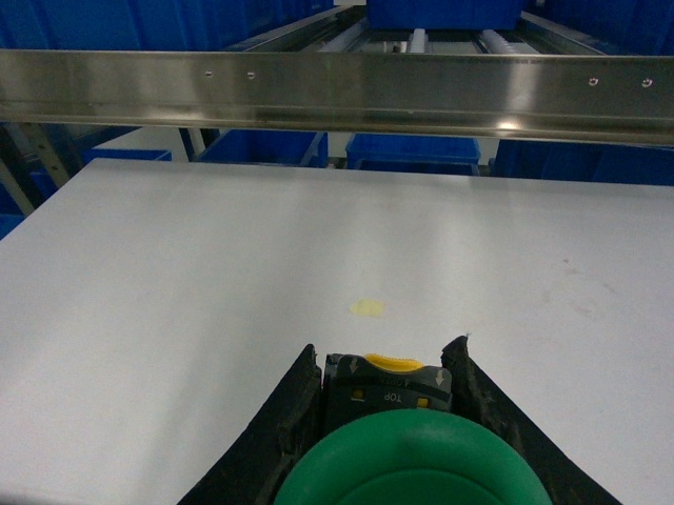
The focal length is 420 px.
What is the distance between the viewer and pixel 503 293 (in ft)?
1.50

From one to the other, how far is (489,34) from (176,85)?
65.2cm

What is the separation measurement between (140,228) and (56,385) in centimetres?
23.6

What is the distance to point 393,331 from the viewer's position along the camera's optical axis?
425 millimetres

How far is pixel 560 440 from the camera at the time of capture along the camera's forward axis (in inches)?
13.21

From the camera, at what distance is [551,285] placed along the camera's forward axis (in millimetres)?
464

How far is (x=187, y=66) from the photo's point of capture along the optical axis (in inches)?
21.28

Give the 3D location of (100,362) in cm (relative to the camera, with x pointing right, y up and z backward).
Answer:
(-24.0, -10.0, -41.1)

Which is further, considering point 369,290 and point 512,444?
point 369,290

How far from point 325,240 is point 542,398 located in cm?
29.4

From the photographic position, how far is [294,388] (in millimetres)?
78

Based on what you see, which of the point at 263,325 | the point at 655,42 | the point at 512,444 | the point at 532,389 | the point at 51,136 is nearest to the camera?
the point at 512,444

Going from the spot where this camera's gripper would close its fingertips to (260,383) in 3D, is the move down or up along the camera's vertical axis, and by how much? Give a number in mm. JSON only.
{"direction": "down", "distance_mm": 90}

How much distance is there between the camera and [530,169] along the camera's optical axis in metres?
0.89

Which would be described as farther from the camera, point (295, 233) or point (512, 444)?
point (295, 233)

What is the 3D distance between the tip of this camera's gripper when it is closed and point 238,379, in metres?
0.32

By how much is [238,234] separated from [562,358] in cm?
39.5

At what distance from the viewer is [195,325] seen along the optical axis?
439mm

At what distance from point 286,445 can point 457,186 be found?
1.913 feet

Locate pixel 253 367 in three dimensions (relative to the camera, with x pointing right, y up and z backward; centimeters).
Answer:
(-8.8, -10.1, -40.0)

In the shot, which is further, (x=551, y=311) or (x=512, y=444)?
(x=551, y=311)

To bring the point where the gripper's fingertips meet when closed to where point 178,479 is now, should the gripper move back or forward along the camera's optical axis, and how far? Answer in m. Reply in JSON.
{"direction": "forward", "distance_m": 0.227}

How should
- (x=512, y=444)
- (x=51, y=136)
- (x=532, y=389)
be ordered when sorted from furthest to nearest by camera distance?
(x=51, y=136) > (x=532, y=389) > (x=512, y=444)

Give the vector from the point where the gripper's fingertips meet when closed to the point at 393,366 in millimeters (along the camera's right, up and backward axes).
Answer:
(1, 0, 11)

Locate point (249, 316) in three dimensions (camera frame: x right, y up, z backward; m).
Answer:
(-0.102, -0.058, -0.446)

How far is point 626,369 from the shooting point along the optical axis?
1.272 feet

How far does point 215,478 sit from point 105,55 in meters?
0.64
